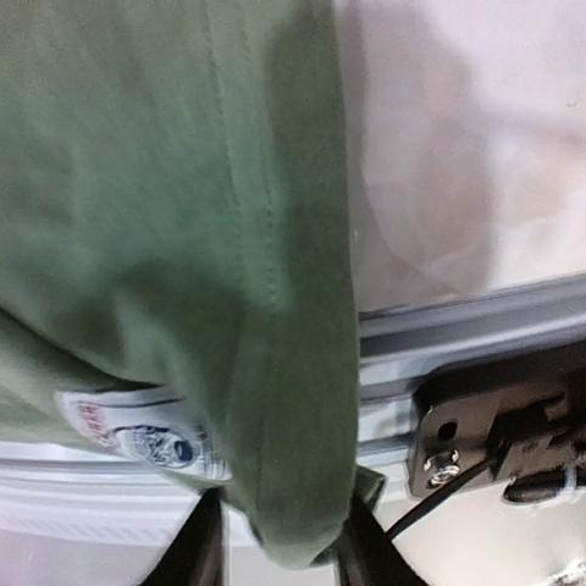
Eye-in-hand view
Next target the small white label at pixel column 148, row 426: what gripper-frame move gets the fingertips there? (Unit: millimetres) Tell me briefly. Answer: Move 34 mm to the left, 13 mm up and 14 mm forward.
